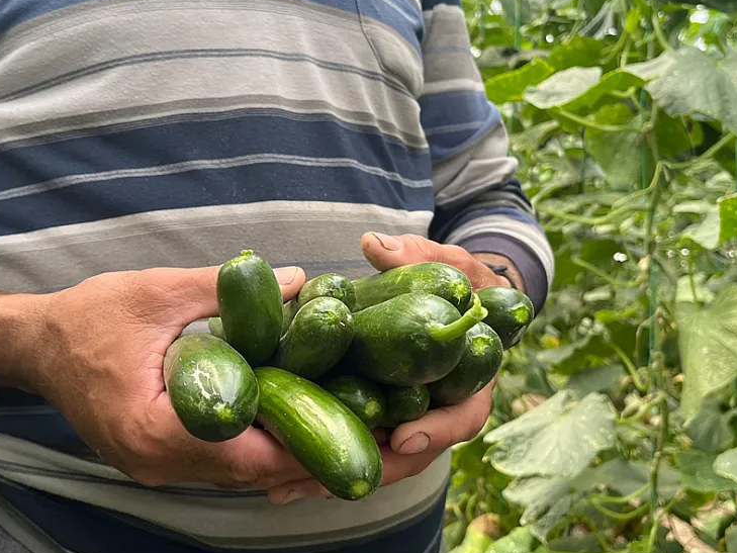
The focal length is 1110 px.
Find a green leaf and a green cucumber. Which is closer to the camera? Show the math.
Green leaf: pixel (727, 91), depth ≈ 105.7 cm
Green cucumber: pixel (410, 339), depth ≈ 63.0 cm
Comparison: 63.0 < 105.7
Answer: green cucumber
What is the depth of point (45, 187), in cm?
77.5
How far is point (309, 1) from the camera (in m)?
0.854
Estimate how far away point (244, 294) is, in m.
0.634
